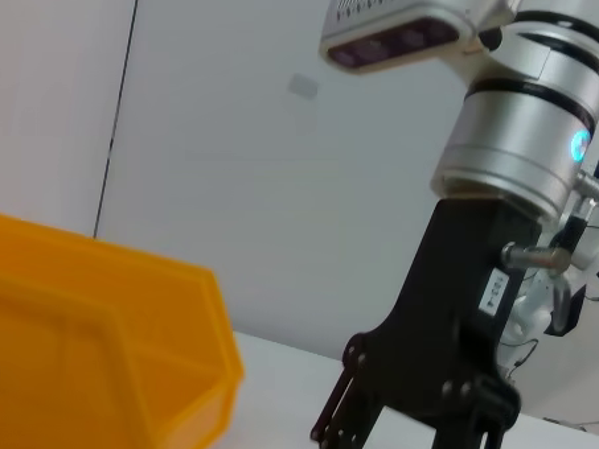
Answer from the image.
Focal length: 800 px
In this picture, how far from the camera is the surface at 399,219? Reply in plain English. Relative to the camera, the surface at 399,219 sits at a depth of 82.1 centimeters.
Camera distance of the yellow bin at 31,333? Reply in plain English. From where the picture was taken, the yellow bin at 31,333 is about 40.3 centimeters away.
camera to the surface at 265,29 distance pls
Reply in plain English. The surface at 265,29 lies at roughly 83.0 centimeters from the camera.
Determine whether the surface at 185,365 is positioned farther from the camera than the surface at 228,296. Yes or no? No
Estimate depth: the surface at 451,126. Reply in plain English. The surface at 451,126 has a depth from the camera of 80.2 centimeters.
